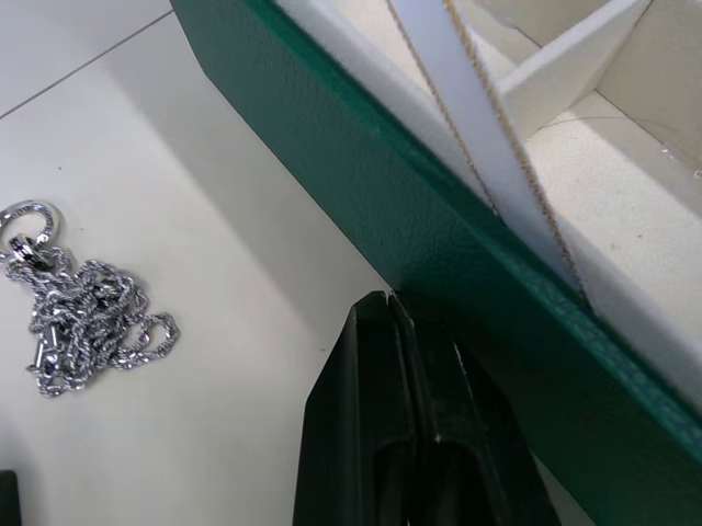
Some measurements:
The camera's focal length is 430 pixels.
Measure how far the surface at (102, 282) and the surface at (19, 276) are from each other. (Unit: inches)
Just about 1.0 in.

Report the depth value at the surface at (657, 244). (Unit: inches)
4.8 in.

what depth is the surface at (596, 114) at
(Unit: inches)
Around 5.3 in.

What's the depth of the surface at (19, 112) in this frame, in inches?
5.7 in, roughly.

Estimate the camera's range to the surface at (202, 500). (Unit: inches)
Somewhere near 3.9 in.

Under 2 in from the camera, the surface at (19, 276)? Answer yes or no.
No

